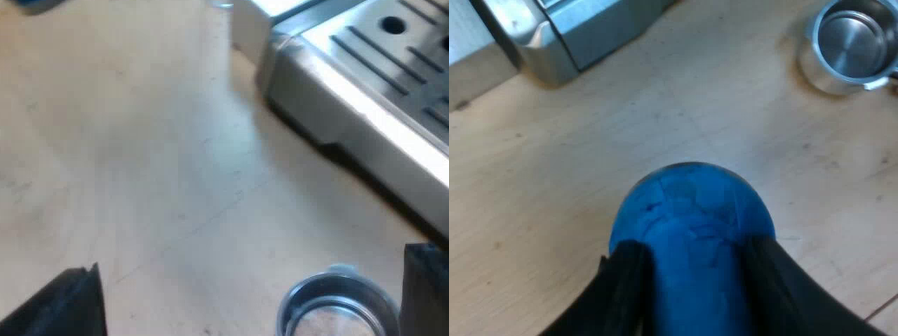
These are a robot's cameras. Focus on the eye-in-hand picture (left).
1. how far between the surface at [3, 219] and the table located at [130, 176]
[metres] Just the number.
0.077
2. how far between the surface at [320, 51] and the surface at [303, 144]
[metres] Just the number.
0.063
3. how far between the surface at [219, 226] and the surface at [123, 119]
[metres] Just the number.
0.111
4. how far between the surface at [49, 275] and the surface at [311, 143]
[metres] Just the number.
0.184
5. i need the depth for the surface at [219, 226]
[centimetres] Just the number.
31.7
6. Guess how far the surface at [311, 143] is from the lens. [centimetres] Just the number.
35.7
